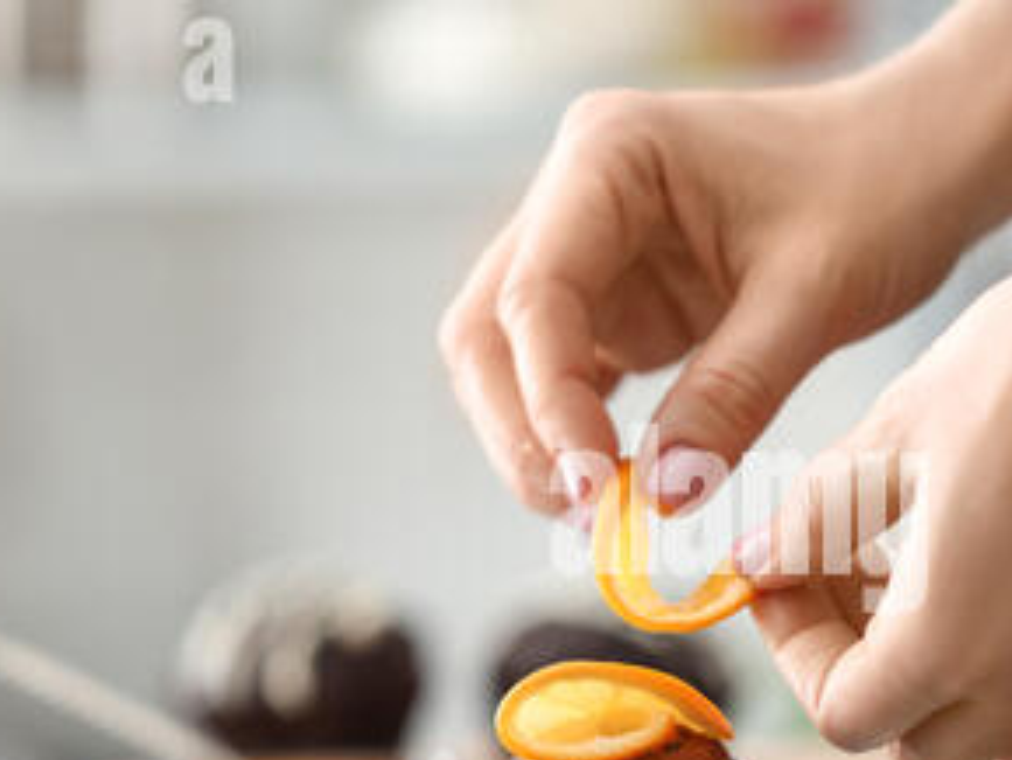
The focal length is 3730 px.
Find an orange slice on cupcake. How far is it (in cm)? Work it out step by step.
Position in the image: (600, 712)
Edge pixels: (495, 719), (719, 709)
Apparent size = sqrt((719 - 495)^2 + (719 - 709)^2) = 224 px
Real size: about 4.9 cm
Depth = focal length * real size / apparent size = 3730 * 4.9 / 224 = 81.6 cm
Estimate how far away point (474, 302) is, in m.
0.925
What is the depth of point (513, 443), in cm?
90.6
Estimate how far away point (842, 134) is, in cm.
92.3
